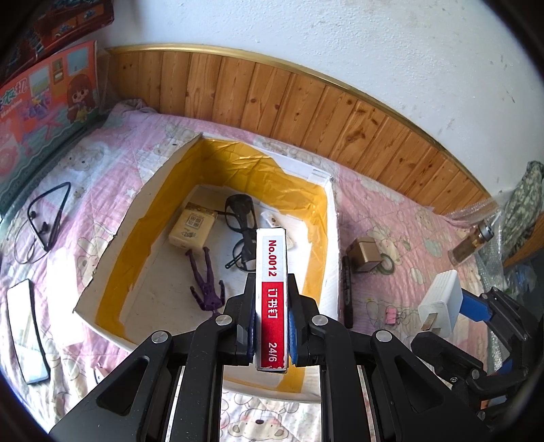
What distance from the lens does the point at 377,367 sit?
0.051m

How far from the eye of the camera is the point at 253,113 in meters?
0.512

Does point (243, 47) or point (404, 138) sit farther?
point (404, 138)

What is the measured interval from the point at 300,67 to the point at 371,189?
39.1 cm

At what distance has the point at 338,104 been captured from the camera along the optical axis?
45.1cm

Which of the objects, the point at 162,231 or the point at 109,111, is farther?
the point at 109,111

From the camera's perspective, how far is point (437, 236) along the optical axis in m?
0.513

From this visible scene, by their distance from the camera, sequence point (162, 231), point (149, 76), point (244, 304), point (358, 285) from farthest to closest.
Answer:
point (149, 76) > point (358, 285) > point (162, 231) > point (244, 304)

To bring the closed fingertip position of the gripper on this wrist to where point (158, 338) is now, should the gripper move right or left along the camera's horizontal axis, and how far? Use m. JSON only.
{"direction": "left", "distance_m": 0.042}

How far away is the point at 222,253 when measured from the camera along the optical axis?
0.992ft

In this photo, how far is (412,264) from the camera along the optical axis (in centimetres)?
40.3

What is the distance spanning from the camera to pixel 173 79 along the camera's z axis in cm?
43.9

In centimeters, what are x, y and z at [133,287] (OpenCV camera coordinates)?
(-17.3, 8.4, 21.1)

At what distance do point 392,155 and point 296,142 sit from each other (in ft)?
0.978

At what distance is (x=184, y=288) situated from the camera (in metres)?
0.252

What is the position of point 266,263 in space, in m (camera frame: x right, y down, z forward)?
(-0.001, 0.020, 0.098)

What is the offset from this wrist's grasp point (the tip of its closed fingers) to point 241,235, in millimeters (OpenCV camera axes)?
(-45, -12, 201)

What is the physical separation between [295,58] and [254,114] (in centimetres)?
19.8

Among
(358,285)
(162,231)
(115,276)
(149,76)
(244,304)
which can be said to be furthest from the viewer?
(149,76)

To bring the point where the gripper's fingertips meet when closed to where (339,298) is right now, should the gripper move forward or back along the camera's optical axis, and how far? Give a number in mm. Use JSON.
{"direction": "forward", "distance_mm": 46}

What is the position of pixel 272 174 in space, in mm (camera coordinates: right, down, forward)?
(6, -76, 329)

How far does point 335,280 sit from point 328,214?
10.6 centimetres

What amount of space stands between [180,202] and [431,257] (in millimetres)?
630

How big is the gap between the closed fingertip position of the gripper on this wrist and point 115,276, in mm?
168

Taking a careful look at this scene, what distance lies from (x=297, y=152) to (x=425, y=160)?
42.1 cm

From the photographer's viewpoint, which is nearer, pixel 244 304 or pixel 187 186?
pixel 244 304

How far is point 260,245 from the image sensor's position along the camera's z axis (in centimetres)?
10.3
